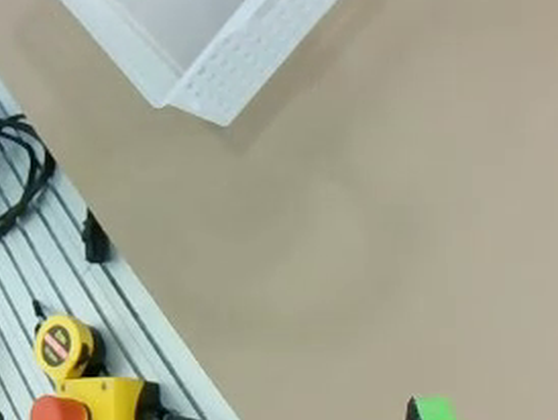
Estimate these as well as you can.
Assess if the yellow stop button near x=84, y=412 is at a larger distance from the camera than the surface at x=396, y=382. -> yes
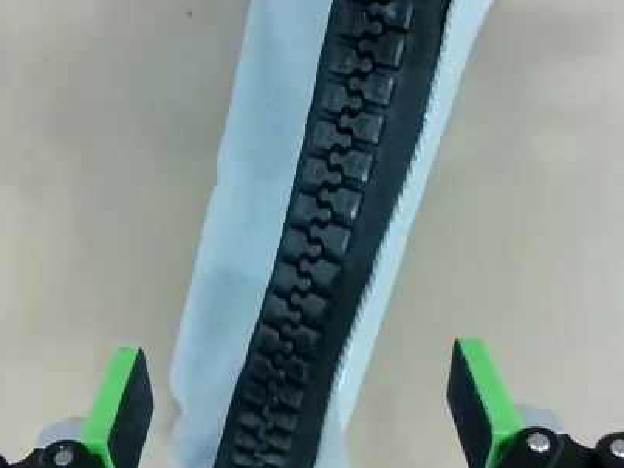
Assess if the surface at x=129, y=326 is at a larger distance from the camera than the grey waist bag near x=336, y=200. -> yes
